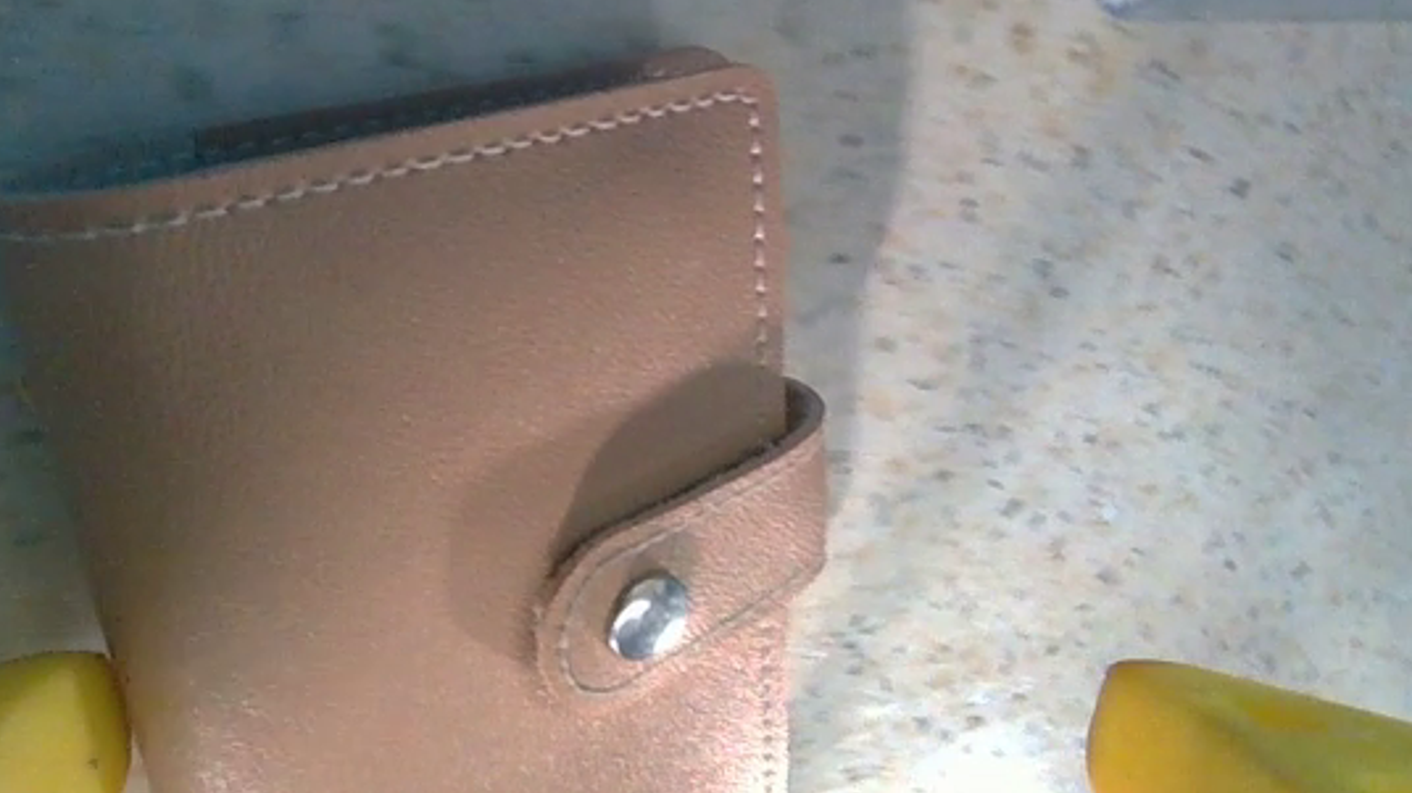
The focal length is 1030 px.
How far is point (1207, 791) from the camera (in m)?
0.076
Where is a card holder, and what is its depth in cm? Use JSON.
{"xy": [409, 499], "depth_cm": 9.1}
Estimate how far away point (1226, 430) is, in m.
0.202
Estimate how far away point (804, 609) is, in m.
0.155
